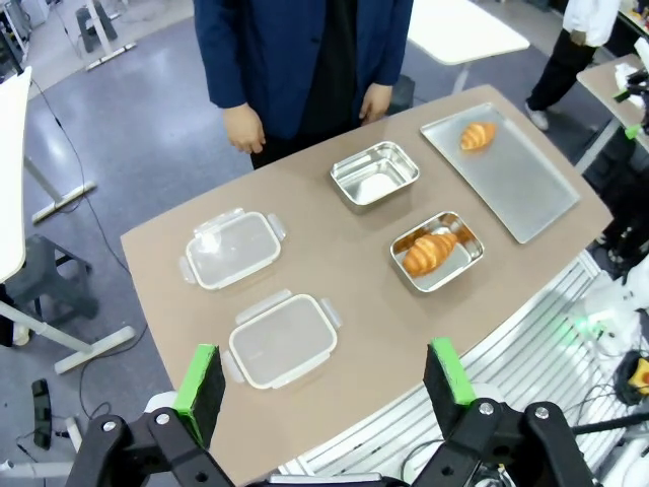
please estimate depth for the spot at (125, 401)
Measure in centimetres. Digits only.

141.3

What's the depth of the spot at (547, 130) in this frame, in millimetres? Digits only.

2277

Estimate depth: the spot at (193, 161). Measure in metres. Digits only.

1.976

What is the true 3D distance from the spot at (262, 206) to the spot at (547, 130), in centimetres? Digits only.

243.7

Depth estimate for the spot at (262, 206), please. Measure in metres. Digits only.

0.813

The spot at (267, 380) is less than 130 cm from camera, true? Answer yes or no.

yes

